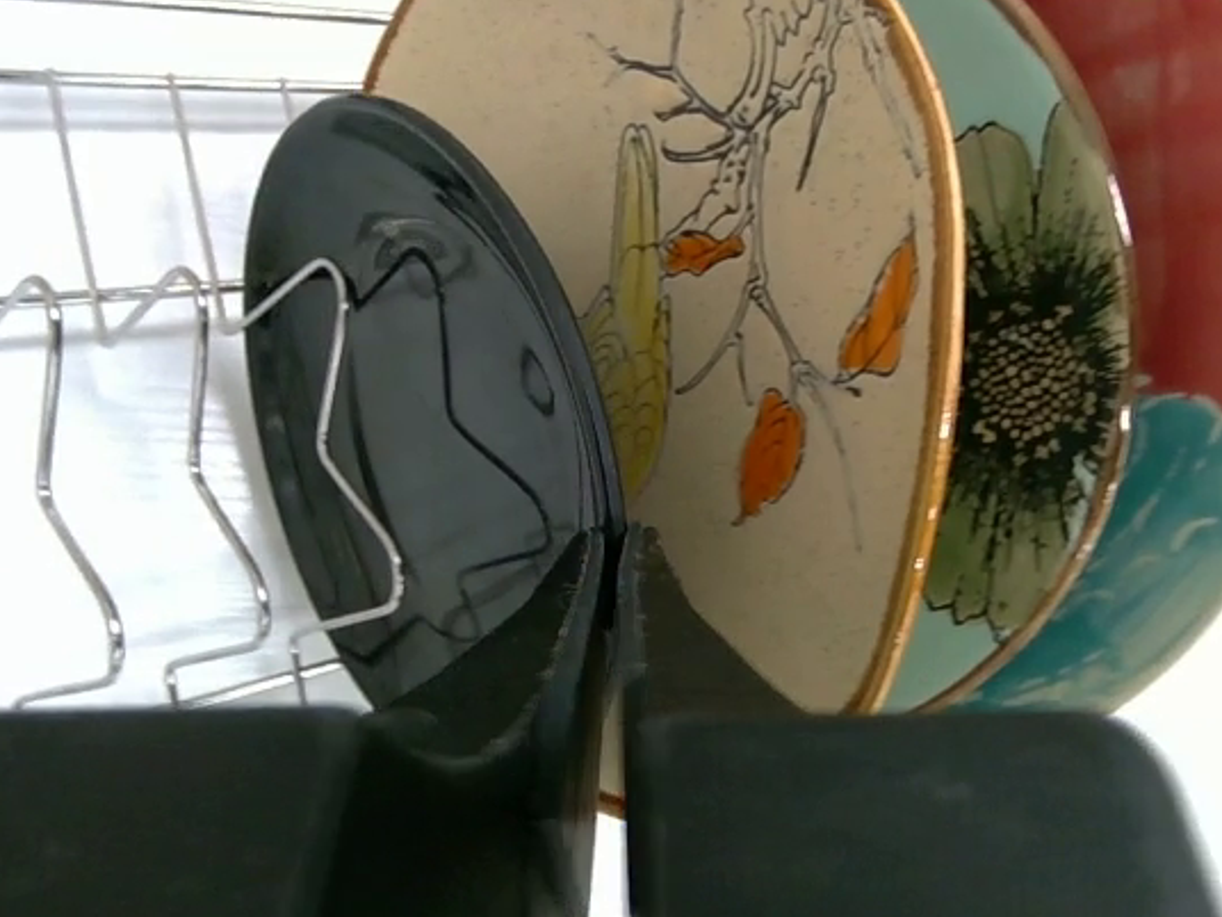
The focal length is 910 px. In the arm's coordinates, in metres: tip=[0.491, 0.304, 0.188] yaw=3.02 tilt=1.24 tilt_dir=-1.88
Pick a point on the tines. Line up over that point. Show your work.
Tines: at (53, 496)
Going straight down, the gripper lands at: (618, 549)
Gap right in the image ≈ -0.098 m
Gap up in the image ≈ 0.031 m
Image right, in the arm's axes = (cos(yaw), sin(yaw)) = (cos(3.02), sin(3.02)) = (-0.993, 0.121)
Image up, in the arm's axes = (-sin(yaw), cos(yaw)) = (-0.121, -0.993)
Move = gap right × image right + gap up × image up = -0.098 × (-0.993, 0.121) + 0.031 × (-0.121, -0.993) = (0.094, -0.043) m
Goal = tip + move = (0.491, 0.304) + (0.094, -0.043) = (0.585, 0.261) m
Distance to move = √(0.094² + (-0.043)²) = 0.103 m
Already lined up (within 0.02 m)? 0.103 ≥ 0.02, so no
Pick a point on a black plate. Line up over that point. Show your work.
Black plate: at (418, 402)
Going straight down, the gripper lands at: (618, 549)
Gap right in the image ≈ -0.024 m
Gap up in the image ≈ 0.037 m
Image right, in the arm's axes = (cos(yaw), sin(yaw)) = (cos(3.02), sin(3.02)) = (-0.993, 0.121)
Image up, in the arm's axes = (-sin(yaw), cos(yaw)) = (-0.121, -0.993)
Move = gap right × image right + gap up × image up = -0.024 × (-0.993, 0.121) + 0.037 × (-0.121, -0.993) = (0.019, -0.040) m
Goal = tip + move = (0.491, 0.304) + (0.019, -0.040) = (0.510, 0.264) m
Distance to move = √(0.019² + (-0.040)²) = 0.044 m
Already lined up (within 0.02 m)? 0.044 ≥ 0.02, so no
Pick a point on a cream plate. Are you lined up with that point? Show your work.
Cream plate: at (760, 220)
Going straight down, the gripper lands at: (618, 549)
Gap right in the image ≈ 0.024 m
Gap up in the image ≈ 0.062 m
Image right, in the arm's axes = (cos(yaw), sin(yaw)) = (cos(3.02), sin(3.02)) = (-0.993, 0.121)
Image up, in the arm's axes = (-sin(yaw), cos(yaw)) = (-0.121, -0.993)
Move = gap right × image right + gap up × image up = 0.024 × (-0.993, 0.121) + 0.062 × (-0.121, -0.993) = (-0.031, -0.059) m
Goal = tip + move = (0.491, 0.304) + (-0.031, -0.059) = (0.460, 0.245) m
Distance to move = √((-0.031)² + (-0.059)²) = 0.067 m
Lined up (within 0.02 m)? 0.067 ≥ 0.02, so no
